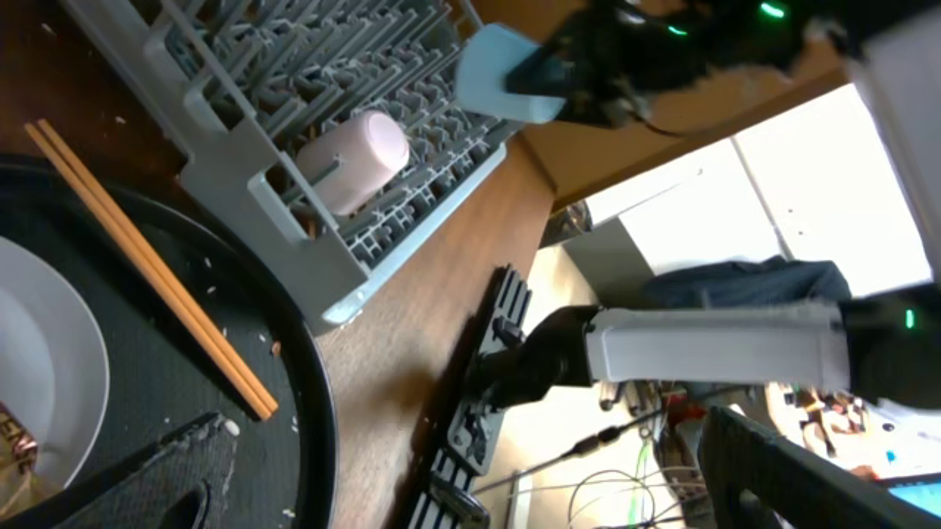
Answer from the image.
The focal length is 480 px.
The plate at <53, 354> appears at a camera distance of 27.5 centimetres.
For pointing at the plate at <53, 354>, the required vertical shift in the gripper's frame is down.
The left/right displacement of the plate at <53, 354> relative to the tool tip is 24.3 centimetres to the left.
